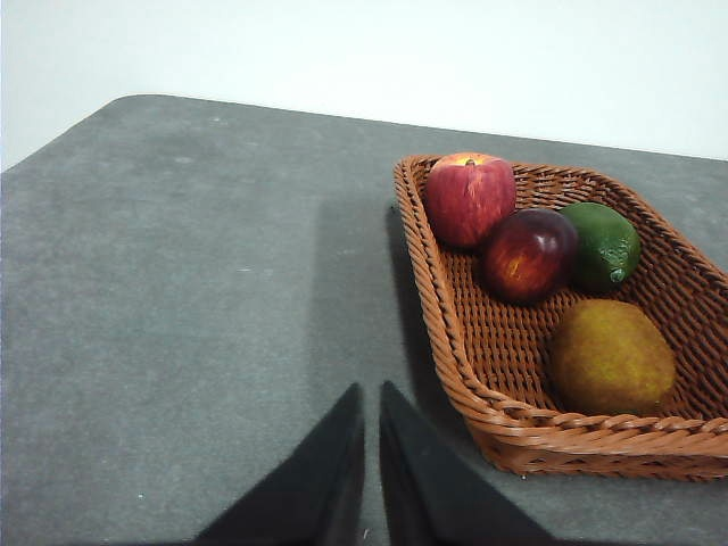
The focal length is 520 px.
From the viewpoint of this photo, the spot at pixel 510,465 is 9.4 in away.
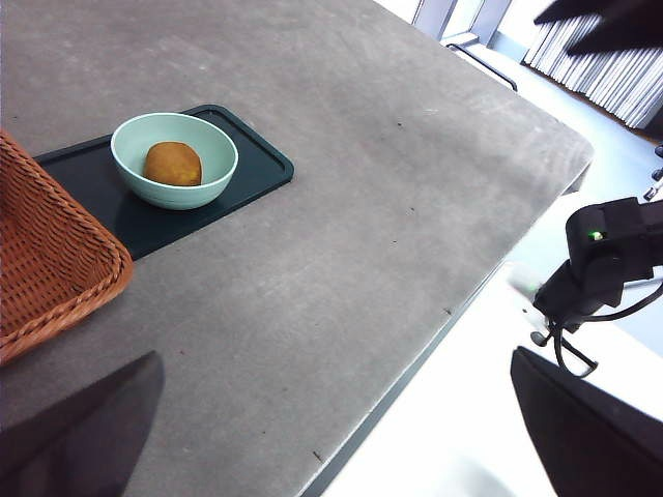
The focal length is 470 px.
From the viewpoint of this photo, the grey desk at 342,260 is 20.7 in away.
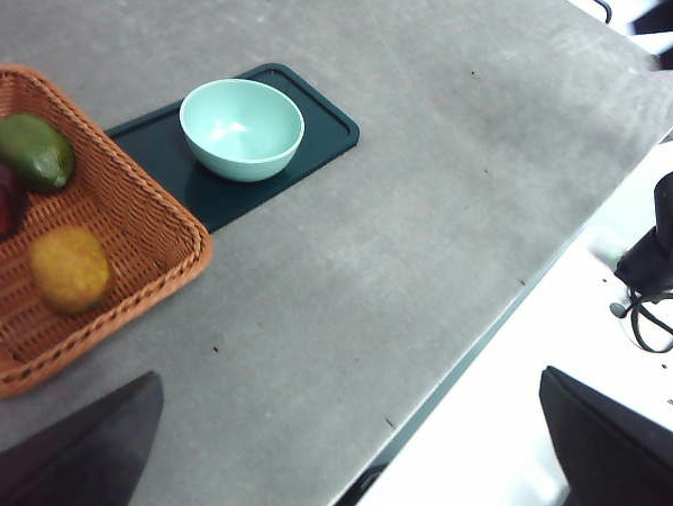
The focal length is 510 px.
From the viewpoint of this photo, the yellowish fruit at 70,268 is 15.5 in away.
